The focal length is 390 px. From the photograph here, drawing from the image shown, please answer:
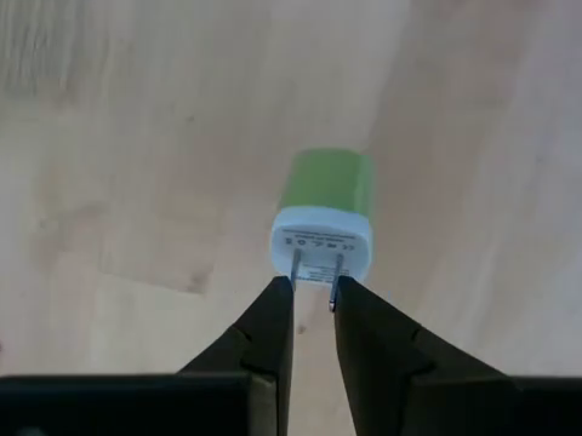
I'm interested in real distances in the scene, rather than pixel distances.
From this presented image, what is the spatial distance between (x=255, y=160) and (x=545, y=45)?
114mm

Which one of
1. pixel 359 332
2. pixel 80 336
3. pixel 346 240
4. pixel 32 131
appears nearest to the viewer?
pixel 359 332

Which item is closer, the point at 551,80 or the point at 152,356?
the point at 551,80

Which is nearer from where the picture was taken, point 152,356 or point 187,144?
point 187,144

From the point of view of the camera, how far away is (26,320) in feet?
0.55

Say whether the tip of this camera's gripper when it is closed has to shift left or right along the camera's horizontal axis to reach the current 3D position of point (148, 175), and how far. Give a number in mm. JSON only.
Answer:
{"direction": "left", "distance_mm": 61}

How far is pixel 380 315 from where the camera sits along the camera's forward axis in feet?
0.27

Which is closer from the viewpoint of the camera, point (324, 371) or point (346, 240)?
point (346, 240)

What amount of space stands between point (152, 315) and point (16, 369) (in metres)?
0.07

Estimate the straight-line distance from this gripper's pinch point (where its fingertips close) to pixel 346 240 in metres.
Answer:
0.02

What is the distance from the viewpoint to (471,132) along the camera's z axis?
15.5 centimetres

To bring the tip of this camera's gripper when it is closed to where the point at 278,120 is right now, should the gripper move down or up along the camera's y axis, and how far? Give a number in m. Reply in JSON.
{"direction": "up", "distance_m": 0.057}

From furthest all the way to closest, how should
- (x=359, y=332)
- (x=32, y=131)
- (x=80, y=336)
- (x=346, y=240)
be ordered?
(x=80, y=336)
(x=32, y=131)
(x=346, y=240)
(x=359, y=332)

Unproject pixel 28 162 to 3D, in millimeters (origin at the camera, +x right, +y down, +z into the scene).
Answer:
(-101, -21, 146)

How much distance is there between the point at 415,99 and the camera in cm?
14.9

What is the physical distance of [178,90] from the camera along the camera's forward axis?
142 mm

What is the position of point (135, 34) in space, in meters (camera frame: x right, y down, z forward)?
(-0.055, -0.064, 0.135)

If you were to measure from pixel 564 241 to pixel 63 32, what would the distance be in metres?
0.21

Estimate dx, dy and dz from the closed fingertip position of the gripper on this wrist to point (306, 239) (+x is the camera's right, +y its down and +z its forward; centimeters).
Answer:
(-0.1, -1.4, 0.6)

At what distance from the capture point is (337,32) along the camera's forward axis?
0.459ft

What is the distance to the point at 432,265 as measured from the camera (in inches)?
6.77

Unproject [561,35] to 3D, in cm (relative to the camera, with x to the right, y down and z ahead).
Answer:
(9.8, -6.6, 14.6)

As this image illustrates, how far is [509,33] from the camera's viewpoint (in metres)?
0.14

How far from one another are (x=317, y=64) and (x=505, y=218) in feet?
0.33

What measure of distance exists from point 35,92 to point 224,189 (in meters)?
0.08

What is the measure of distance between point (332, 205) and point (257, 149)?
0.05m

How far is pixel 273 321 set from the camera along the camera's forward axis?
0.08 m
